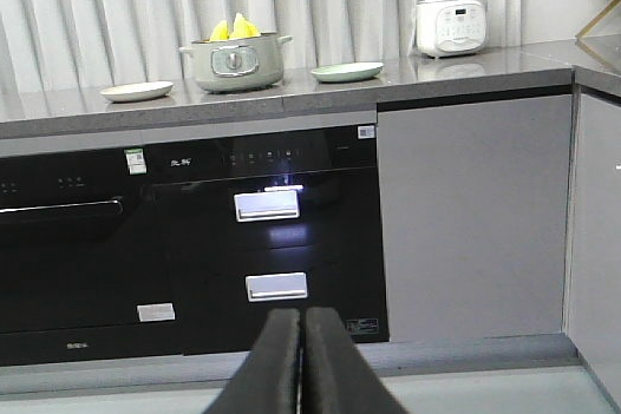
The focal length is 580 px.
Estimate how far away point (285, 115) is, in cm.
142.2
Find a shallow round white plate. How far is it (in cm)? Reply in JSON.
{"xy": [136, 90], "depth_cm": 161.8}
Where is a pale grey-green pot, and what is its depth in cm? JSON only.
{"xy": [235, 63], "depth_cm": 147.6}
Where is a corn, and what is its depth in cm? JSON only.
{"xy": [239, 30], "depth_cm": 158.2}
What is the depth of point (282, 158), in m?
1.468
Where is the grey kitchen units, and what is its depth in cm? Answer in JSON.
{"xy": [469, 212], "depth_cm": 149.5}
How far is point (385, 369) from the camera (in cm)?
166.8
